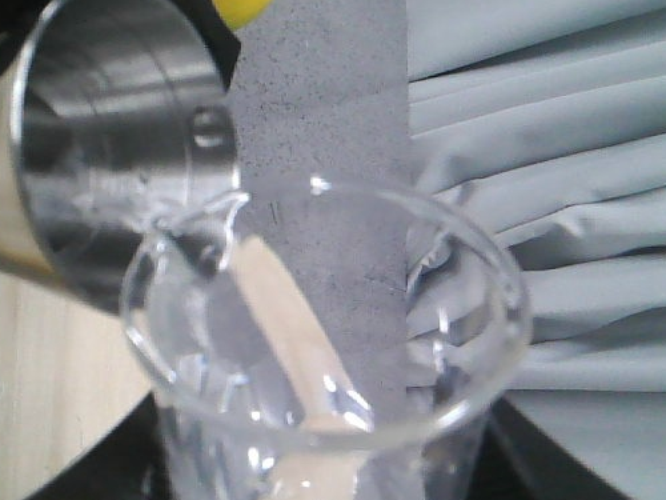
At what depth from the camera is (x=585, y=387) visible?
50.6cm

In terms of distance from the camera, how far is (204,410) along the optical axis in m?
0.088

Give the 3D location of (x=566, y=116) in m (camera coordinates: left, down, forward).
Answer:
(-0.191, -0.109, 0.536)

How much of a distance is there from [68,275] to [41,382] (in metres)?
0.162

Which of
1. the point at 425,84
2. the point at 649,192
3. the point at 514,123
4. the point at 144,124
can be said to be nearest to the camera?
the point at 144,124

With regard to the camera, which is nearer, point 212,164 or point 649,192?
point 212,164

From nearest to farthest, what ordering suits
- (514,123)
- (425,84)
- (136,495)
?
(136,495) → (514,123) → (425,84)

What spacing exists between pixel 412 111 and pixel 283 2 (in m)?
0.222

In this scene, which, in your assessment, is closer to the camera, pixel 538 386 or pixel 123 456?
pixel 123 456

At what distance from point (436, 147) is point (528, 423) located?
517 mm

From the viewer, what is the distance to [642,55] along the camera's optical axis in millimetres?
515

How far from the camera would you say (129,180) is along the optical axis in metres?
0.107

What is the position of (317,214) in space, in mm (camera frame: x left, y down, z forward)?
(3, -8, 136)

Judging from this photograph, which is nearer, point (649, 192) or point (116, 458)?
point (116, 458)

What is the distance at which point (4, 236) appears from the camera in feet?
0.248

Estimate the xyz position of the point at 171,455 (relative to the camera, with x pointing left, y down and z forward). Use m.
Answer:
(0.023, 0.029, 0.093)

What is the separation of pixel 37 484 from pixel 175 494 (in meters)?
0.141

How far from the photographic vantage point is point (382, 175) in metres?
0.541

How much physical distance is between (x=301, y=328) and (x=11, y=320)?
12.1 centimetres

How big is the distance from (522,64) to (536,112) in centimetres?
6.7

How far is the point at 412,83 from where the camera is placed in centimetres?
62.3

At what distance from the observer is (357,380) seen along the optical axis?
14.4 cm

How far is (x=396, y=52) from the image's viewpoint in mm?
595
